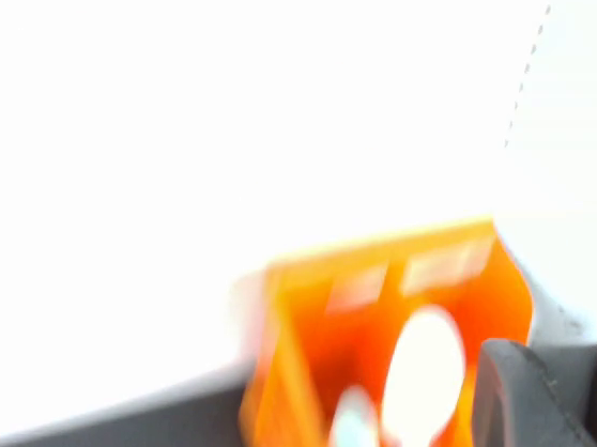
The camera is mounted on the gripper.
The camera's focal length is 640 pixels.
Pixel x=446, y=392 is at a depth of 31.8 cm.
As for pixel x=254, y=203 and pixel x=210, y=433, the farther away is pixel x=210, y=433.
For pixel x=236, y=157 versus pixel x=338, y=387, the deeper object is pixel x=338, y=387.
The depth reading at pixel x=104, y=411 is 40.6 cm.
